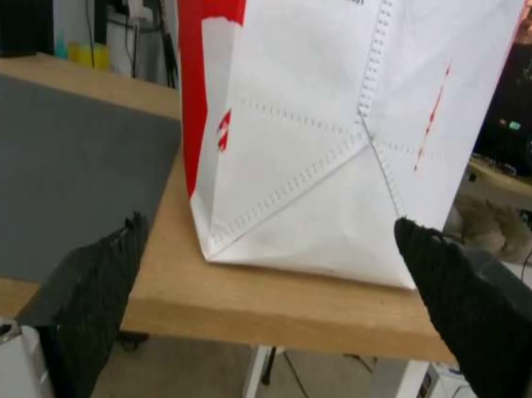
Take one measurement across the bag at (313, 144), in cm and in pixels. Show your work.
Real span ≈ 21.9 cm
Opposite edges: (183, 144), (473, 144)
Span in pixels = 473 − 183 = 290 px
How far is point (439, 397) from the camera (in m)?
1.18
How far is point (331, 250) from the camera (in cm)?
22.7
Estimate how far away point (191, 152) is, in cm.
23.7
